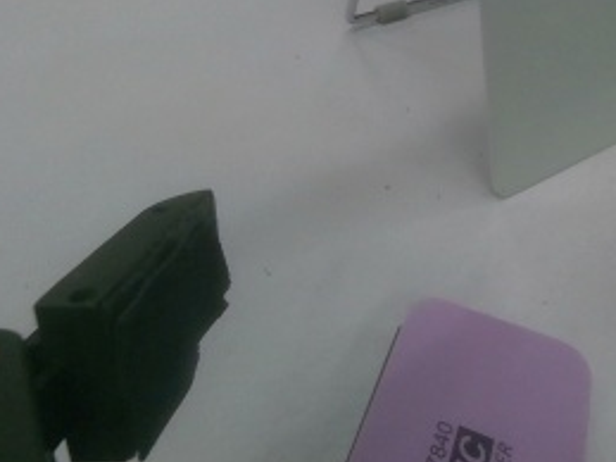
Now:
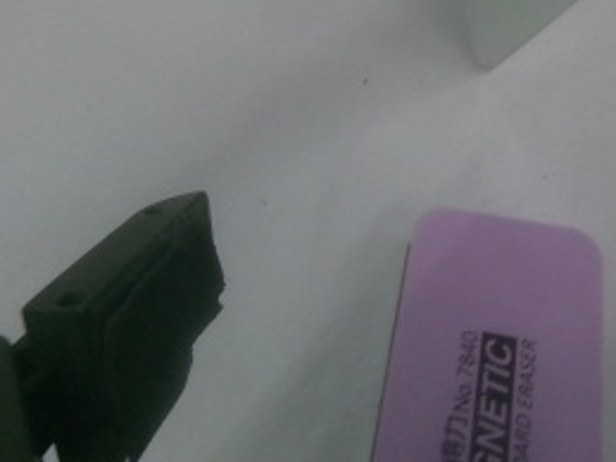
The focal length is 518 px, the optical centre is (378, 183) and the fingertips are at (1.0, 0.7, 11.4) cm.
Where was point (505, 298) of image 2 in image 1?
[487, 396]
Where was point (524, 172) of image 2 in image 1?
[524, 294]
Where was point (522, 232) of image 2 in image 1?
[513, 335]
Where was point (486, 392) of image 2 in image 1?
out of view
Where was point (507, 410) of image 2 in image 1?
out of view
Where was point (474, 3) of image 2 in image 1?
[496, 133]
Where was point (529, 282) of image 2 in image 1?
[514, 385]
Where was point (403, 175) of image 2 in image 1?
[405, 275]
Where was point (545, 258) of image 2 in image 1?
[534, 364]
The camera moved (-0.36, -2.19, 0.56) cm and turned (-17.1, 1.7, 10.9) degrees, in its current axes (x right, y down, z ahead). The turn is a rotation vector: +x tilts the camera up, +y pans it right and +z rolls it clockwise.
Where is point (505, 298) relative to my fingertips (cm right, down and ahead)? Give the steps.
Same point in image 1: (487, 396)
Lens distortion: small
Corrected for the turn = (487, 396) rotated by (17.1, -1.7, -10.9) degrees = (486, 210)
Shift in y = 210 - 298 = -88 px
Pixels from centre = 210 - 183 = 27 px
Depth = (focal length × move down - pixels from centre × move ahead) / shift = (518 × (-2.19) - 27 × 0.56) / (-88) = (-1134.42 - 15.12) / (-88) = -1149.54 / (-88) = 13.1 cm
Right of the camera = (x - centre x) × depth / focal length = (505 - 378) × 13.1 / 518 = 3.2 cm
Down from the camera = (y - centre y) × depth / focal length = (298 - 183) × 13.1 / 518 = 2.9 cm
Offset = (right, down, depth) - fingertips = (3.2, 2.9, 13.1) - (1.0, 0.7, 11.4) = (2.2, 2.2, 1.7) cm
Is that point where the fingertips would close? no
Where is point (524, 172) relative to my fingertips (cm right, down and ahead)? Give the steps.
Same point in image 1: (524, 294)
Lens distortion: small
Corrected for the turn = (524, 294) rotated by (17.1, -1.7, -10.9) degrees = (509, 111)
Shift in y = 111 - 172 = -61 px
Pixels from centre = 111 - 183 = -72 px
Depth = (focal length × move down - pixels from centre × move ahead) / shift = (518 × (-2.19) - (-72) × 0.56) / (-61) = (-1134.42 - (-40.32)) / (-61) = -1094.1 / (-61) = 17.9 cm
Right of the camera = (x - centre x) × depth / focal length = (524 - 378) × 17.9 / 518 = 5.0 cm
Down from the camera = (y - centre y) × depth / focal length = (172 - 183) × 17.9 / 518 = -0.4 cm
Offset = (right, down, depth) - fingertips = (5.0, -0.4, 17.9) - (1.0, 0.7, 11.4) = (4.0, -1.1, 6.5) cm
Is that point where the fingertips would close? no
